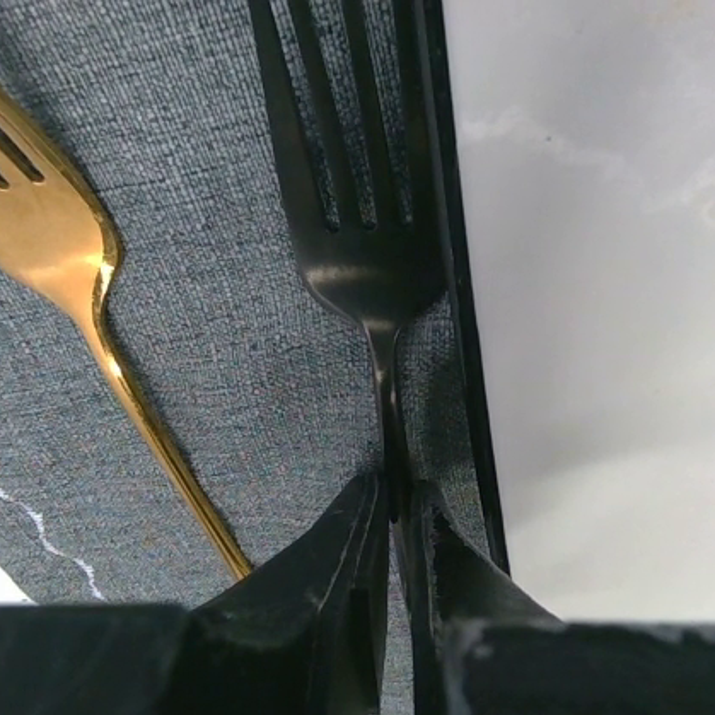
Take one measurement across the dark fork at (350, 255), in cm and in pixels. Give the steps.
True size ≈ 2.4 cm
Opposite edges: (300, 263), (438, 243)
Size in pixels = √((438 − 300)² + (263 − 243)²) = 139 px
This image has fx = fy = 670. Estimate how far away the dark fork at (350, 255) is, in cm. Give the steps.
Distance = focal length × true size / size in pixels = 670 × 2.4 / 139 = 11.6 cm
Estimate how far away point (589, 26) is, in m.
0.081
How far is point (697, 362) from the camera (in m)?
0.118
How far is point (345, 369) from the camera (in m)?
0.132
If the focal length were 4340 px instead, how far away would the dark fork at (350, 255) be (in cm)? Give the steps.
Distance = focal length × true size / size in pixels = 4340 × 2.4 / 139 = 74.9 cm
